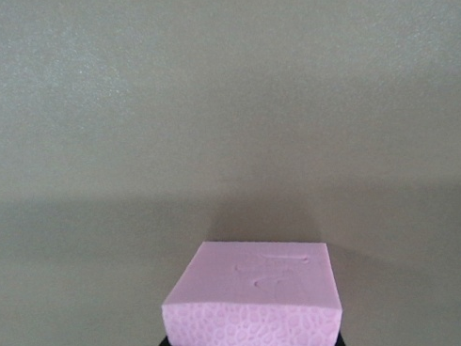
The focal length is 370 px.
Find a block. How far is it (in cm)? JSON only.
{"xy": [253, 309], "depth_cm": 12.2}
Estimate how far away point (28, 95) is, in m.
0.165
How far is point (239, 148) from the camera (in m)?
0.169
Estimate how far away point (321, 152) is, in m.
0.169
